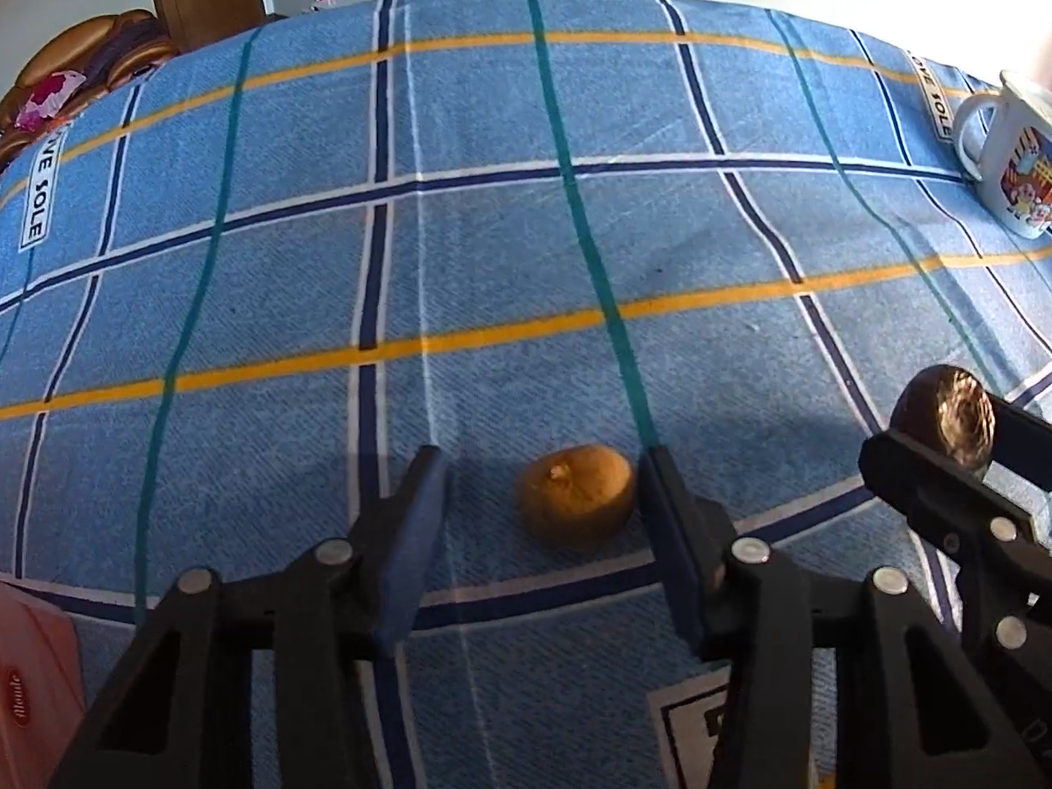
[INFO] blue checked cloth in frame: yes
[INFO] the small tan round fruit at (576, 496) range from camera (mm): 102
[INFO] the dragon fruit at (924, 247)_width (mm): dragon fruit not found
